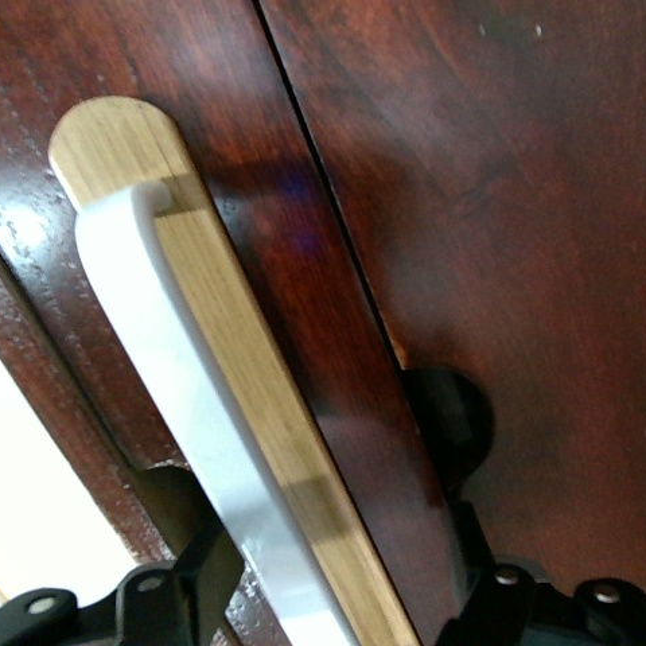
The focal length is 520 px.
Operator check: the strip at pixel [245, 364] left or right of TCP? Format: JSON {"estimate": "left"}
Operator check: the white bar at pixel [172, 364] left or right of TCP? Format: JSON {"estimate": "left"}
